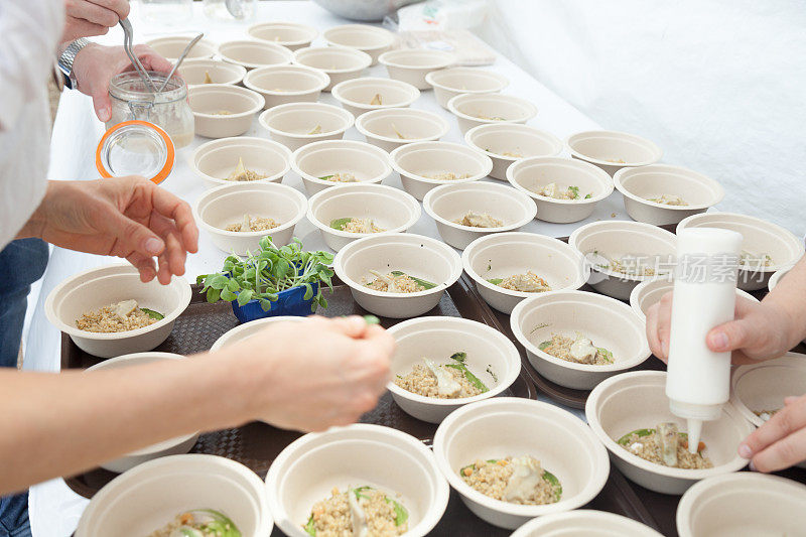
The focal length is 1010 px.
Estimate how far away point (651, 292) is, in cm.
105.9
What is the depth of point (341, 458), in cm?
88.4
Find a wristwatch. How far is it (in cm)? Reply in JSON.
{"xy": [69, 61], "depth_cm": 129.4}
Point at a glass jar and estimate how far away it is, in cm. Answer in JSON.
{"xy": [152, 105], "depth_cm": 120.4}
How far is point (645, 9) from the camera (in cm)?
152.5
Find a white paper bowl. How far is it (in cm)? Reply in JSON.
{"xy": [521, 439], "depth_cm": 92.0}
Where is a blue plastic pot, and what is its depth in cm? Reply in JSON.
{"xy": [277, 306], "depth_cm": 99.6}
